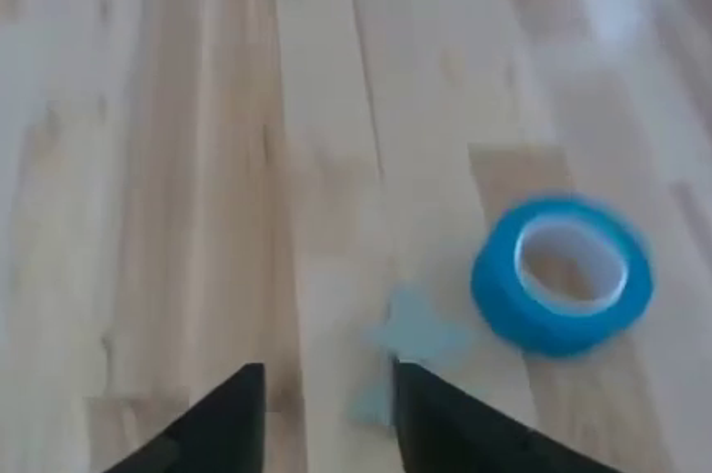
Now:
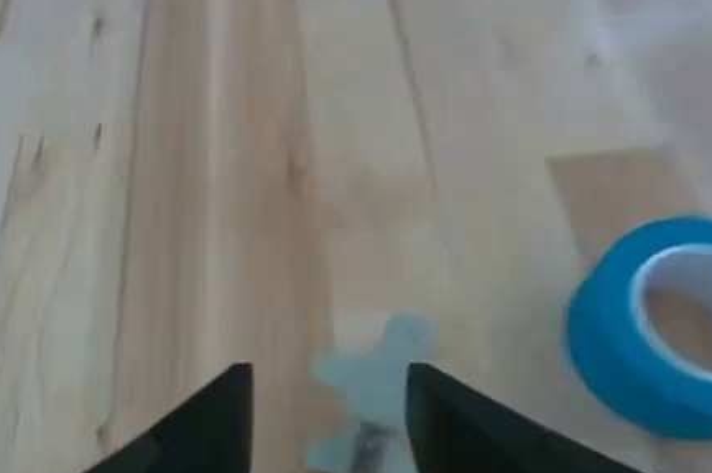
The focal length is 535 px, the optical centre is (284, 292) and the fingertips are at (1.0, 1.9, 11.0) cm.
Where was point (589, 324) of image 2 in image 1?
[487, 275]
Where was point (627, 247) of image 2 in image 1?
[511, 221]
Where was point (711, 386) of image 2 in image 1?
[569, 318]
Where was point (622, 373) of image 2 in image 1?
[505, 307]
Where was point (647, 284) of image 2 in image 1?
[525, 247]
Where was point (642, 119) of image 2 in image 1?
[544, 125]
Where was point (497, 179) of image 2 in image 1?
[430, 166]
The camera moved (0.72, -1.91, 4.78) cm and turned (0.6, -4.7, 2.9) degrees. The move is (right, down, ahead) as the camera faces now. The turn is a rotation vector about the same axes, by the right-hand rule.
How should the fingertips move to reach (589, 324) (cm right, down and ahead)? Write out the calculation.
In image 1: (487, 275)
Lens distortion: small
With the camera's turn undone = (487, 275) rotated by (-0.6, 4.7, -2.9) degrees = (538, 268)
Parallax in y = 268 - 324 = -56 px
Pixels from centre = 268 - 292 = -24 px
Depth = (focal length * move down - pixels from centre * move ahead) / parallax = (535 * (-1.91) - (-24) * 4.78) / (-56) = (-1021.85 - (-114.72)) / (-56) = -907.13 / (-56) = 16.2 cm
Right of the camera = (x - centre x) * depth / focal length = (589 - 284) * 16.2 / 535 = 9.2 cm
Down from the camera = (y - centre y) * depth / focal length = (324 - 292) * 16.2 / 535 = 1.0 cm
From the fingertips = (right, down, depth) - fingertips = (9.2, 1.0, 16.2) - (1.0, 1.9, 11.0) = (8.2, -0.9, 5.2) cm
Between the fingers? no
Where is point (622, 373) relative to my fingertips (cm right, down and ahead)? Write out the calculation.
In image 1: (505, 307)
Lens distortion: small
With the camera's turn undone = (505, 307) rotated by (-0.6, 4.7, -2.9) degrees = (559, 301)
Parallax in y = 301 - 373 = -72 px
Pixels from centre = 301 - 292 = 9 px
Depth = (focal length * move down - pixels from centre * move ahead) / parallax = (535 * (-1.91) - 9 * 4.78) / (-72) = (-1021.85 - 43.02) / (-72) = -1064.87 / (-72) = 14.8 cm
Right of the camera = (x - centre x) * depth / focal length = (622 - 284) * 14.8 / 535 = 9.4 cm
Down from the camera = (y - centre y) * depth / focal length = (373 - 292) * 14.8 / 535 = 2.2 cm
From the fingertips = (right, down, depth) - fingertips = (9.4, 2.2, 14.8) - (1.0, 1.9, 11.0) = (8.4, 0.3, 3.8) cm
Between the fingers? no
